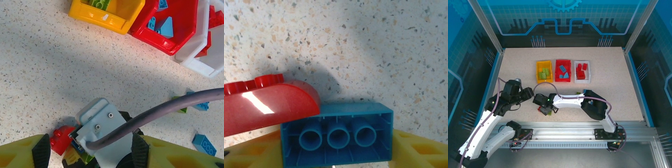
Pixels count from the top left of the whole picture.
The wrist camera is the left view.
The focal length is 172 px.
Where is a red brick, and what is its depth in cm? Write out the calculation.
Location: (61, 139)
Endpoints: (54, 151), (68, 125)
Size in the image = sqrt((68 - 54)^2 + (151 - 125)^2) = 30 px
Actual size: about 4.3 cm
Distance = focal length * actual size / size in the image = 172 * 4.3 / 30 = 24.7 cm
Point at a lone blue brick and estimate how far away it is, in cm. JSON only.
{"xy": [203, 144], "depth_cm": 42.4}
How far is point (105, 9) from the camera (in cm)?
32.4
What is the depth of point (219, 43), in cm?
44.7
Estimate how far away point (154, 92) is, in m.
0.395
